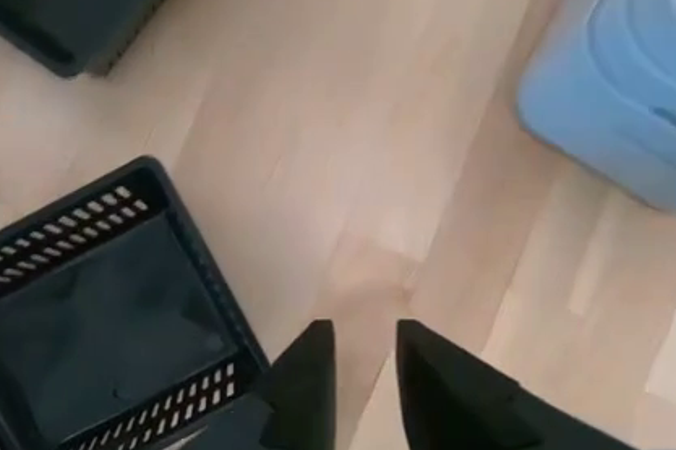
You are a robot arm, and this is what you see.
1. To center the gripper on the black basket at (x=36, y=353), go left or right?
Left
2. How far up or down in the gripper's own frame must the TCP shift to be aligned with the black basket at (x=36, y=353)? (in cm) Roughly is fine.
Down by 8 cm
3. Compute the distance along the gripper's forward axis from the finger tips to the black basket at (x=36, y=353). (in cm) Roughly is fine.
Around 13 cm
